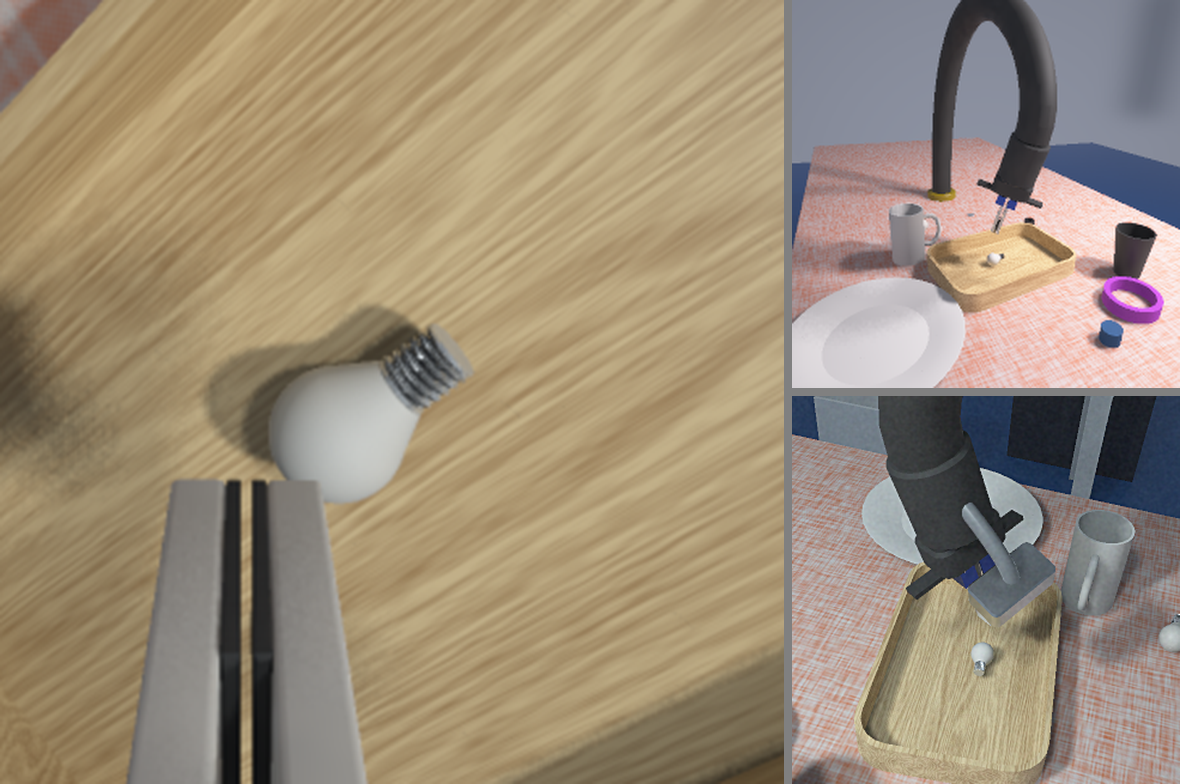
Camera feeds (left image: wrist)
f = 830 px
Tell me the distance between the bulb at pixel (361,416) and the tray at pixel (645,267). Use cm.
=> 5.6 centimeters
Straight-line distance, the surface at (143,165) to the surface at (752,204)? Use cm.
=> 11.0 centimeters
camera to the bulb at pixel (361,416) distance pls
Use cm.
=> 14.6 centimeters
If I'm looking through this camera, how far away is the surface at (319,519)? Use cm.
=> 8.3 centimeters
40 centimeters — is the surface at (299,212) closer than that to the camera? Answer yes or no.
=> yes
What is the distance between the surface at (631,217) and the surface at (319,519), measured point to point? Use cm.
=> 9.5 centimeters
